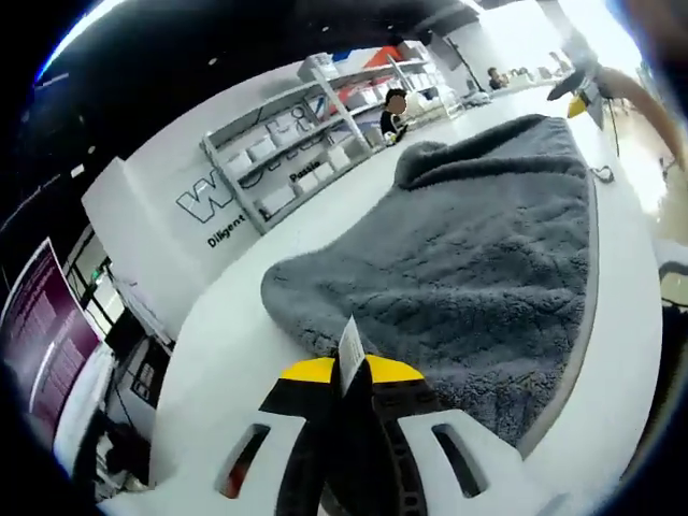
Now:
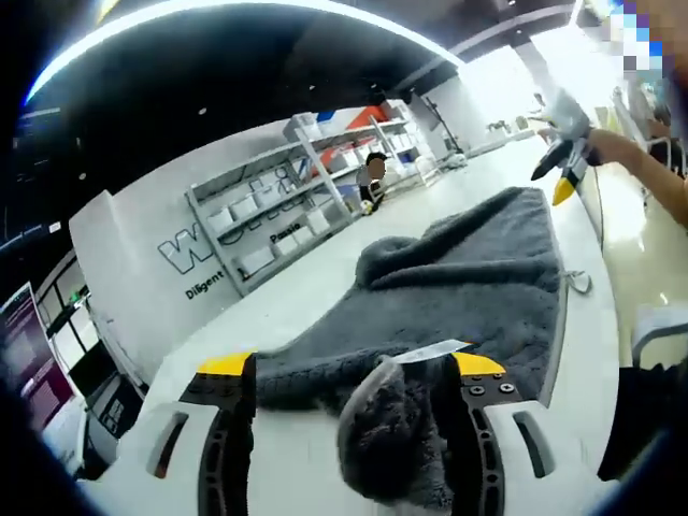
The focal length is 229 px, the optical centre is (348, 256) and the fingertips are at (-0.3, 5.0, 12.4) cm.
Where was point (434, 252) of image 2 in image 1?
[470, 153]
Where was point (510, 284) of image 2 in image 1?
[543, 173]
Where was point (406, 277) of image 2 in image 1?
[447, 171]
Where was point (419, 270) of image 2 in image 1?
[459, 164]
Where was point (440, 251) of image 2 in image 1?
[474, 153]
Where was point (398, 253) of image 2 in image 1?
[436, 152]
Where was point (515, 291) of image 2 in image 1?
[549, 177]
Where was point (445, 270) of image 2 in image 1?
[483, 163]
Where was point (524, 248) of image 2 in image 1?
[552, 151]
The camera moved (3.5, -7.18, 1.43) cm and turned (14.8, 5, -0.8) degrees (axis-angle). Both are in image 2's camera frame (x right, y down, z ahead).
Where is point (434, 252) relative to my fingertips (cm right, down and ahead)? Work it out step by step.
In image 1: (470, 153)
Lens distortion: too large to triangulate
Estimated depth ~ 34.1 cm
Right of the camera ~ 13.5 cm
Down from the camera ~ -0.7 cm
Offset = (right, down, depth) - fingertips = (13.5, -0.7, 34.1) - (-0.3, 5.0, 12.4) = (13.8, -5.7, 21.7) cm
Would the fingertips close on that exact spot? no
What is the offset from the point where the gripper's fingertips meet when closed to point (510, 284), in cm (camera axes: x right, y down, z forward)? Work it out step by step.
In image 1: (543, 173)
Lens distortion: too large to triangulate
Estimated depth ~ 19.8 cm
Right of the camera ~ 17.2 cm
Down from the camera ~ 2.9 cm
Offset = (right, down, depth) - fingertips = (17.2, 2.9, 19.8) - (-0.3, 5.0, 12.4) = (17.5, -2.1, 7.4) cm
Would the fingertips close on that exact spot? no
